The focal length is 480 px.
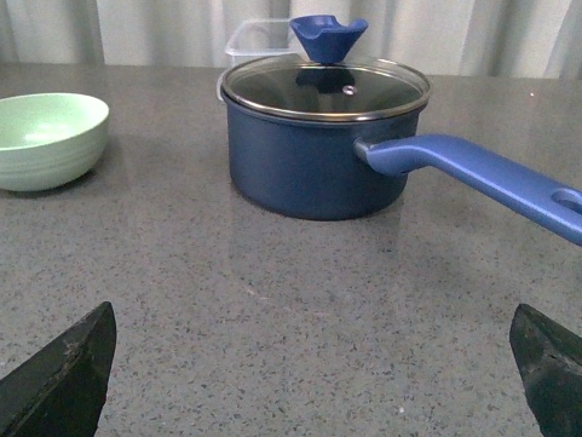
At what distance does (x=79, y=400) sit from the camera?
0.082 m

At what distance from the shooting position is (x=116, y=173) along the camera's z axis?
17.63 inches

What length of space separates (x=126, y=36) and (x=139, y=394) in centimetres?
66.8

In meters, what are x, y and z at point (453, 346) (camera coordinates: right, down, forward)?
(0.092, 0.073, 0.279)

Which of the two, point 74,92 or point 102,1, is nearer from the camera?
point 74,92

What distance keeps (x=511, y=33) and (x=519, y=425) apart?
690 mm

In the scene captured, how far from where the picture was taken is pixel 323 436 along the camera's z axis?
0.746 feet

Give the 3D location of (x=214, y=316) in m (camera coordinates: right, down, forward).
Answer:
(-0.046, 0.059, 0.292)

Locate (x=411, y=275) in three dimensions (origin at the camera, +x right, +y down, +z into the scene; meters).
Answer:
(0.082, 0.039, 0.333)

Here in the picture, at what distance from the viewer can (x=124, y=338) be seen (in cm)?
27.4

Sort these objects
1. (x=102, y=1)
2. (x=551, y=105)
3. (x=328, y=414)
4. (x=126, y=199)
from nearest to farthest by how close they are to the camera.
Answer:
(x=328, y=414) < (x=126, y=199) < (x=551, y=105) < (x=102, y=1)

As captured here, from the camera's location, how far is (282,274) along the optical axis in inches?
12.95

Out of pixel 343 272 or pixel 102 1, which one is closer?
pixel 343 272

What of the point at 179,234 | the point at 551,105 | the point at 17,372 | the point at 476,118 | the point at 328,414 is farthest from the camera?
the point at 551,105

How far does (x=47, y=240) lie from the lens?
0.353 m

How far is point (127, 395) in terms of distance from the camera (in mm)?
242

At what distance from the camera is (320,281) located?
32.4 cm

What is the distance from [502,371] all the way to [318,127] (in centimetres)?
18.9

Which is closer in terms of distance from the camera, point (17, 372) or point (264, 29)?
point (17, 372)

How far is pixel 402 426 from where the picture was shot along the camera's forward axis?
0.767 feet

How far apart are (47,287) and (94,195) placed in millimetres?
124

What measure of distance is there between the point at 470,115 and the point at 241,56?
0.293 metres

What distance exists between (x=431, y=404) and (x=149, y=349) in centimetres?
15.2
